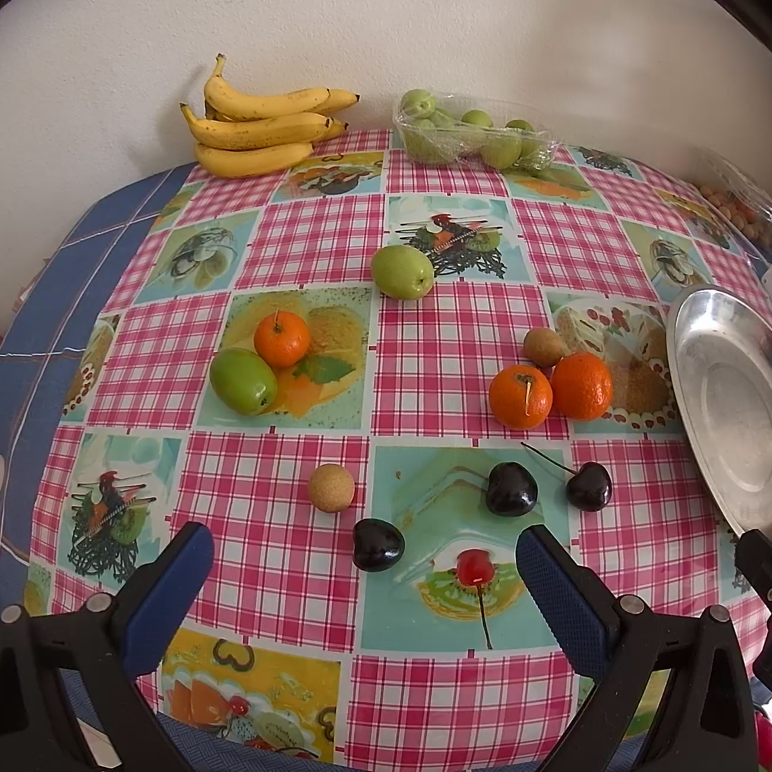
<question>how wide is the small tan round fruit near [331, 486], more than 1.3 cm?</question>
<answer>Yes</answer>
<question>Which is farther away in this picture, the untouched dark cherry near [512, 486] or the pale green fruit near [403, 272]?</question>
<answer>I think the pale green fruit.</answer>
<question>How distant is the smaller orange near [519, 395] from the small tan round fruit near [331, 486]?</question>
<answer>That's roughly 10.9 cm.</answer>
